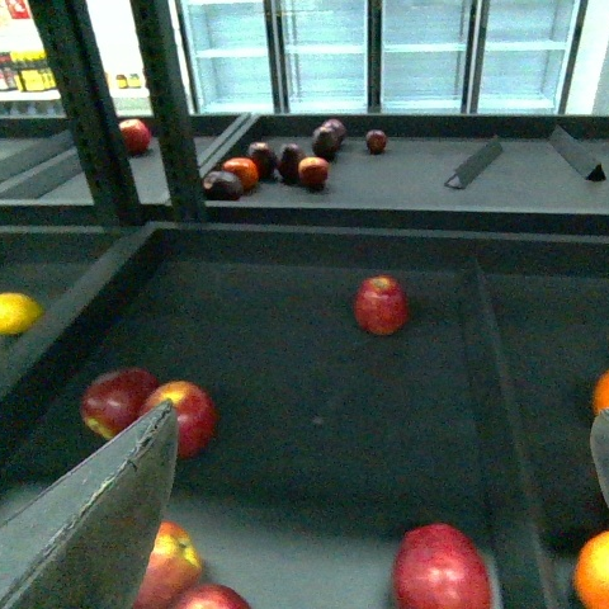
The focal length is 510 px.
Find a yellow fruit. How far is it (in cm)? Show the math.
Position in the image: (5, 314)
Endpoints: (10, 293), (10, 334)
Apparent span = 334 - 293 = 41 px
Physical span: about 6.6 cm
Distance from the camera = focal length * physical span / apparent span = 510 * 6.6 / 41 = 82.1 cm
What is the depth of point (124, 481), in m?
0.078
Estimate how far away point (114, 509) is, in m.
0.076
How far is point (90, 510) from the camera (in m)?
0.070
